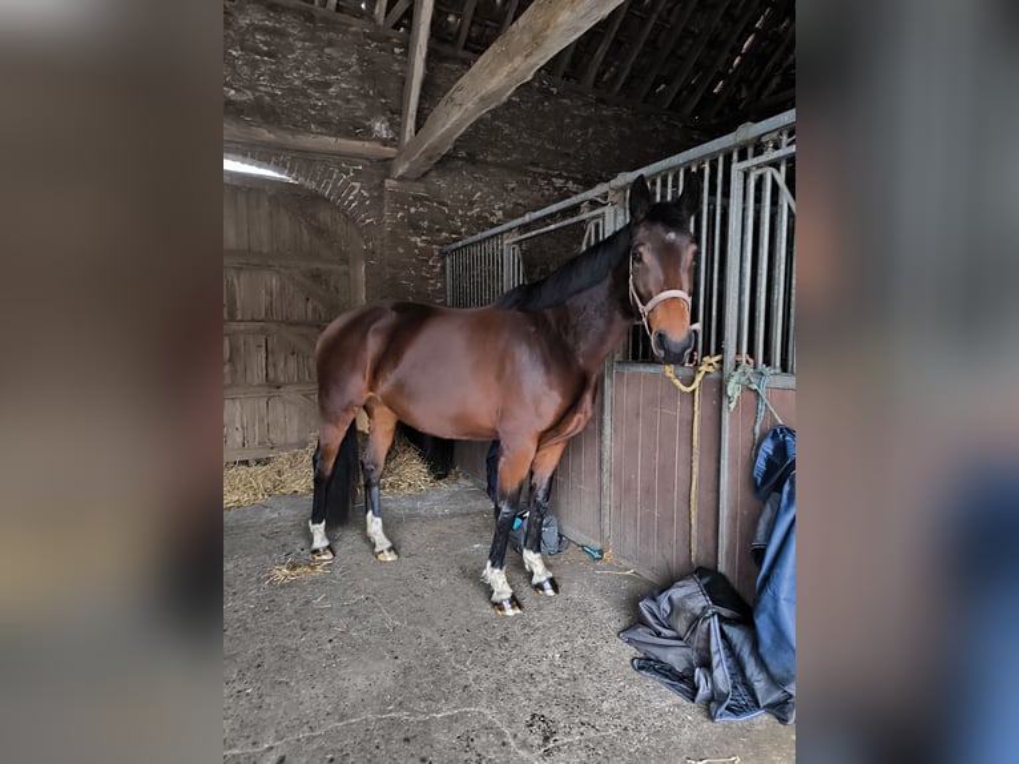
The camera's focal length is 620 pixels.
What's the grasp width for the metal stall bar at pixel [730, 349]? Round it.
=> about 6 centimetres
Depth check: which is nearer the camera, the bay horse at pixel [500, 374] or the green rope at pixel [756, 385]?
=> the green rope
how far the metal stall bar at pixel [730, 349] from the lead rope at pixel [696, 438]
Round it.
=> about 49 centimetres
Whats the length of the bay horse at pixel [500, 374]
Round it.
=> about 264 centimetres
